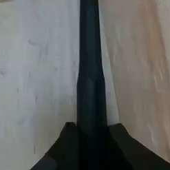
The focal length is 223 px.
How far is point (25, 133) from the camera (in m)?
0.114
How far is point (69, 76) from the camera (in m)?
0.114
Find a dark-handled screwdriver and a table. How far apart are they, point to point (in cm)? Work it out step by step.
Dark-handled screwdriver: pixel (89, 76), depth ≈ 10.6 cm
Table: pixel (4, 76), depth ≈ 11.5 cm
Gap across the image ≈ 4.3 cm
Depth gap = 11.5 - 10.6 = 0.9 cm
Total distance = √(gap across the image² + depth gap²) = √(4.3² + 0.9²) = 4.4 cm
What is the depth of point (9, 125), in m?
0.114
